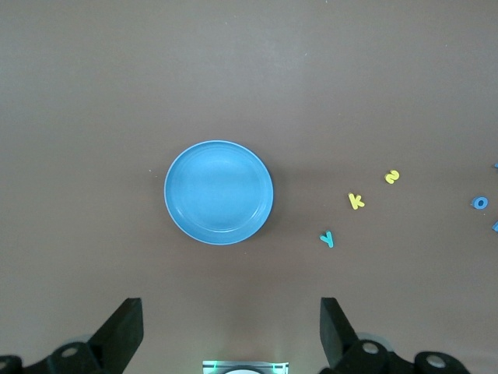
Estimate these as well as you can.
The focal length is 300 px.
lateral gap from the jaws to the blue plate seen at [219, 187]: Left 5.1 cm.
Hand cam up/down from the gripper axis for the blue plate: Up.
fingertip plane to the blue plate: 40.3 cm.
